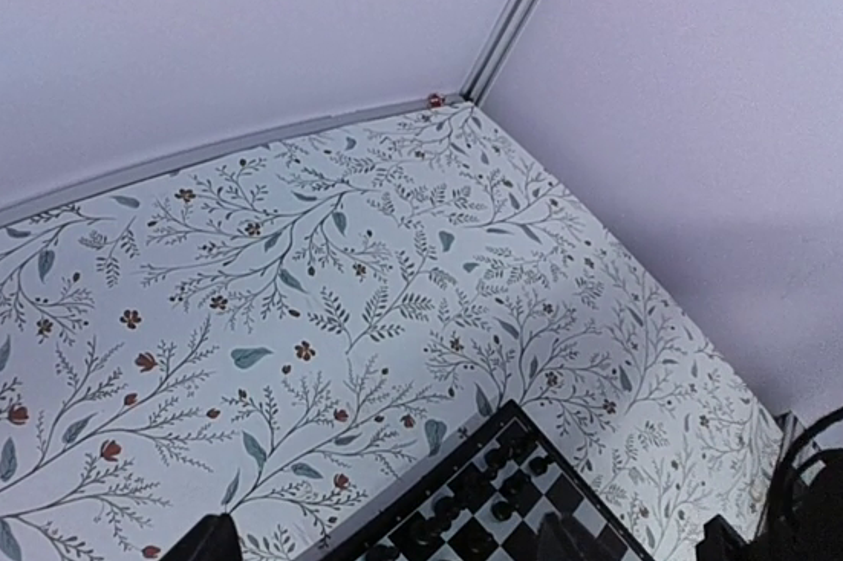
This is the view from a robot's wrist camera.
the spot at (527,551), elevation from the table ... 1.7 cm
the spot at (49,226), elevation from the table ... 0.0 cm
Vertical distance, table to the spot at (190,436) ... 0.0 cm
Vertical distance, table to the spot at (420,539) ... 1.9 cm
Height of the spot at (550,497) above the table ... 1.7 cm
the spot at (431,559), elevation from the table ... 1.7 cm
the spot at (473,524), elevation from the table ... 1.7 cm
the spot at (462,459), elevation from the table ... 1.6 cm
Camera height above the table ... 35.8 cm
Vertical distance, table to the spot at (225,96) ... 4.5 cm
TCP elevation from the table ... 25.9 cm
